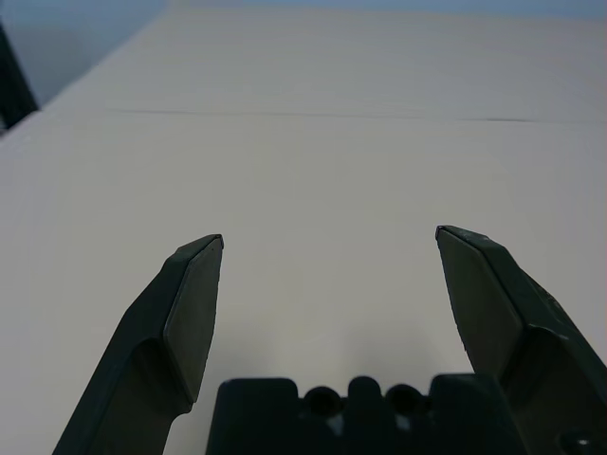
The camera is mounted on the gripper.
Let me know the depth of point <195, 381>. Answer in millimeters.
92 mm

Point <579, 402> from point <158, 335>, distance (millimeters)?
80 mm

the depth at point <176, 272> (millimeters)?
95 mm

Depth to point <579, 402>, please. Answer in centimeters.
6.8 cm

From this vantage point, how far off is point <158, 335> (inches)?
3.0 in

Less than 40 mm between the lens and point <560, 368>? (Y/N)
N

